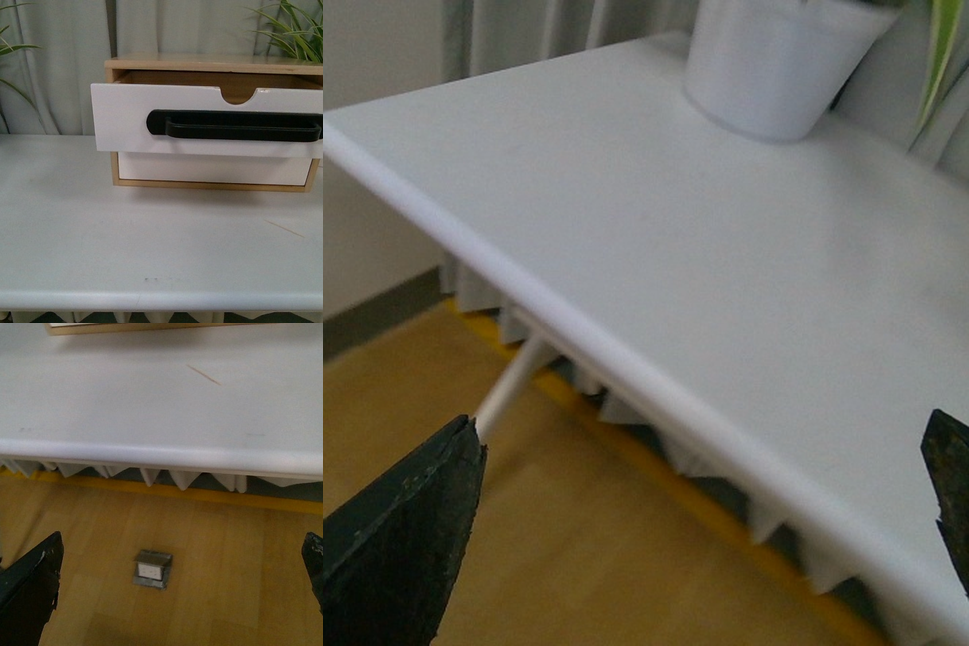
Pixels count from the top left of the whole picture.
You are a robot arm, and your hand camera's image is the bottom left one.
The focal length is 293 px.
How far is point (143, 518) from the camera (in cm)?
100.0
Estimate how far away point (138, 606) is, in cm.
88.7
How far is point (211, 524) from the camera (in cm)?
95.5
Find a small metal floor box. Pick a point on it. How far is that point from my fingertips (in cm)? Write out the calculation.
Where the fingertips would meet: at (175, 539), depth ≈ 10.0 cm
Small metal floor box: at (152, 569), depth ≈ 90.4 cm
Forward = object depth - fingertip depth = 90.4 - 10.0 = 80.4 cm
Right of the fingertips ≈ -0.8 cm
Down from the fingertips ≈ 27.5 cm
Distance = √(forward² + right² + down²) = √(80.4² + (-0.8)² + 27.5²) = 85.0 cm
